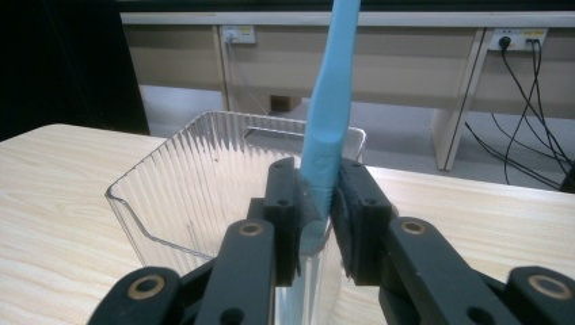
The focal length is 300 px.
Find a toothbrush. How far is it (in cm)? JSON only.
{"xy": [330, 104], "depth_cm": 8.3}
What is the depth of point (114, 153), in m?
0.401
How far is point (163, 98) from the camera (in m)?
2.554
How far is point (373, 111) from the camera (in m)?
2.233
